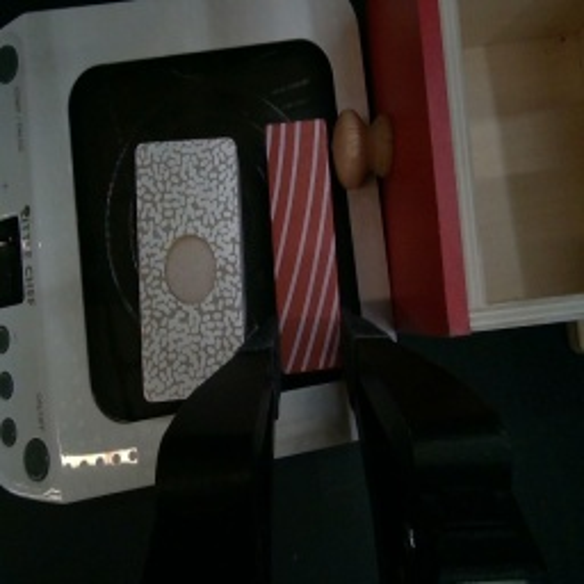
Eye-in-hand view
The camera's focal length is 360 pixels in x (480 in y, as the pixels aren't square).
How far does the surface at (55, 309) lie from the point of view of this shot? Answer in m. 0.149 metres
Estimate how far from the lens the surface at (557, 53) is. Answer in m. 0.193 metres
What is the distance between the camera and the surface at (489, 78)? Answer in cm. 18.9 centimetres
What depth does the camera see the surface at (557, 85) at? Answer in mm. 192 millimetres
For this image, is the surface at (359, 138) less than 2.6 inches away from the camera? No
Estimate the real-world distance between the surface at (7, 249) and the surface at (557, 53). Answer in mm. 282 millimetres
